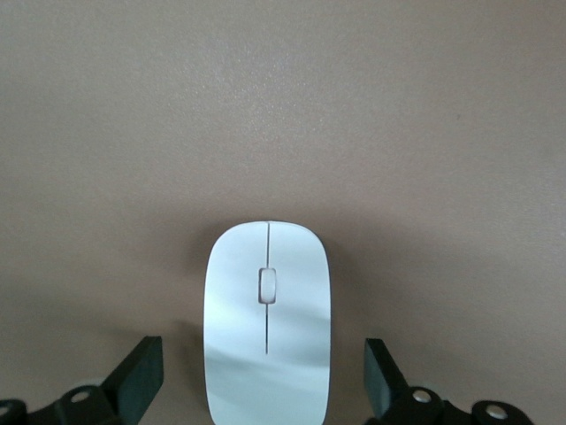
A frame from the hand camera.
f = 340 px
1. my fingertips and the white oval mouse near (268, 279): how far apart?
Approximately 0.034m.
